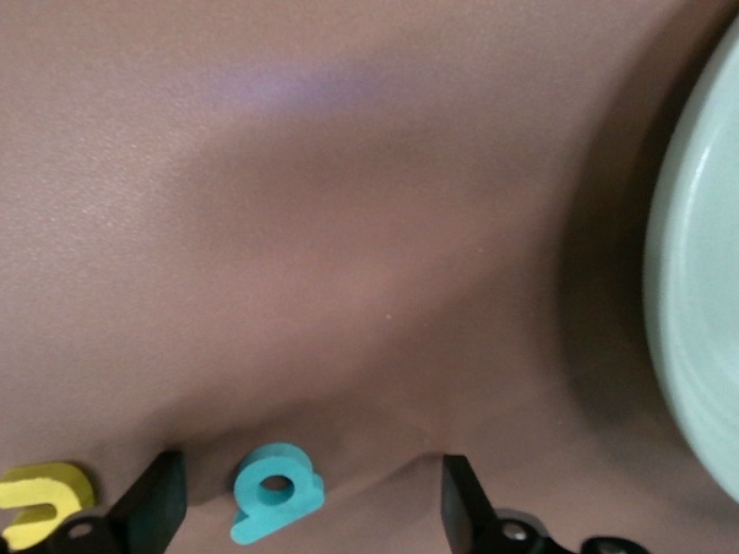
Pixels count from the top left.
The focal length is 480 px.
sideways + vertical offset from gripper axis to the green plate at pixel (x=691, y=272)
(A) left 108 mm / up 69 mm
(B) right 108 mm / up 69 mm
(C) left 108 mm / down 69 mm
(D) right 108 mm / down 69 mm
(B)
